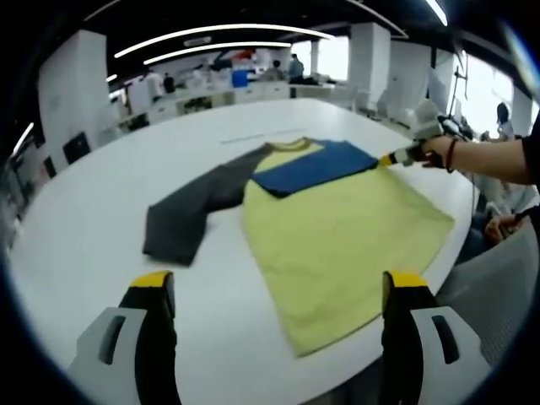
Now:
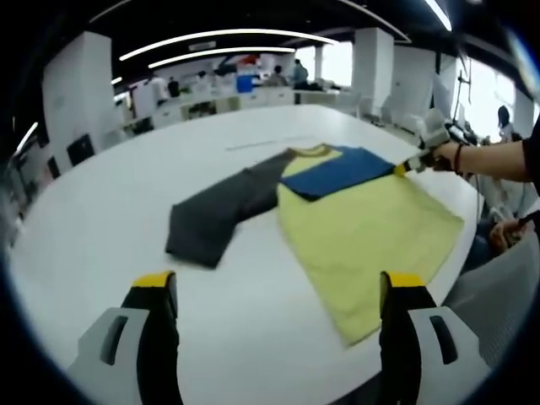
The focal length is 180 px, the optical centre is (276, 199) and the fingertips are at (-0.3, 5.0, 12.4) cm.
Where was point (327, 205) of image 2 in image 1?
[297, 202]
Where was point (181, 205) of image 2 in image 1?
[157, 206]
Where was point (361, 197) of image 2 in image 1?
[337, 193]
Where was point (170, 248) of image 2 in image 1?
[146, 249]
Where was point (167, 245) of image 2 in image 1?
[144, 247]
